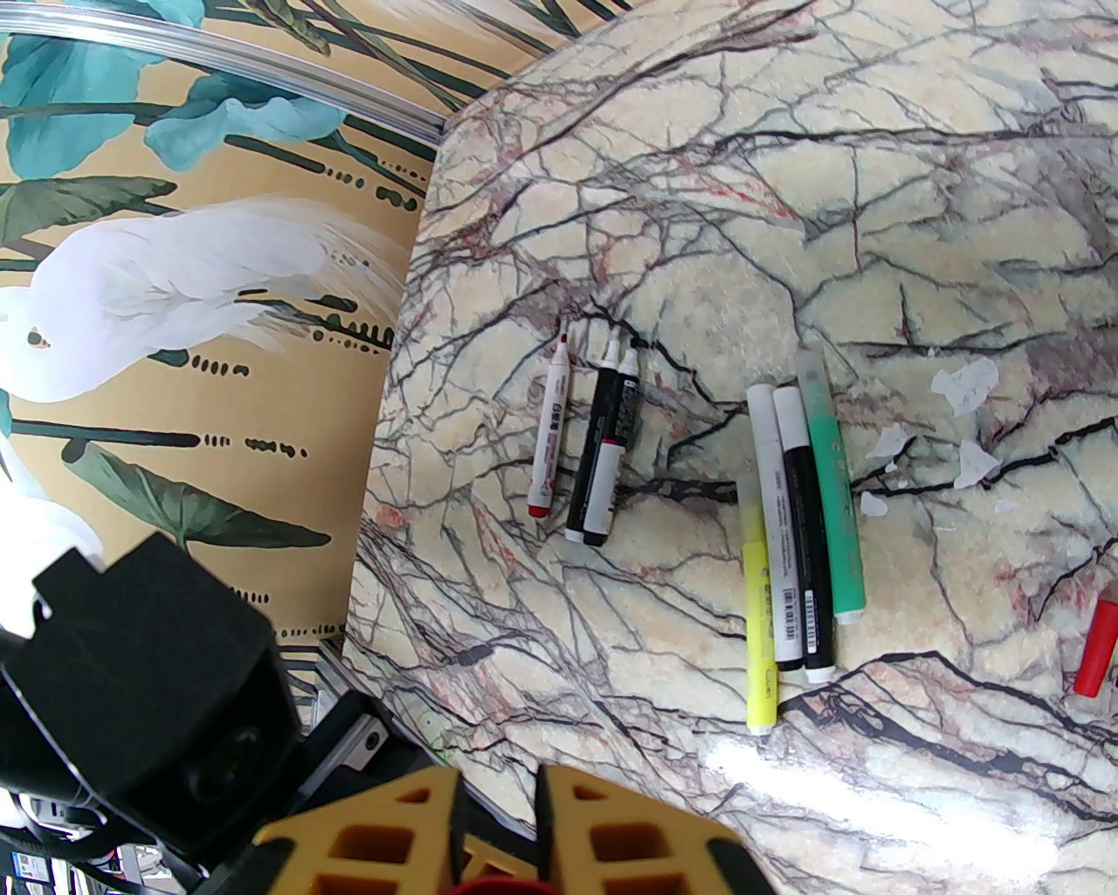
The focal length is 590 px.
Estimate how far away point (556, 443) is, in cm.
40.5
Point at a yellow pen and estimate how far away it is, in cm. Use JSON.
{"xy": [755, 551], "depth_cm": 26.6}
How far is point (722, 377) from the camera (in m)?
0.313
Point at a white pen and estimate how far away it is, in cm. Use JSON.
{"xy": [548, 436], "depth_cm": 40.5}
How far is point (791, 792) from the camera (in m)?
0.227
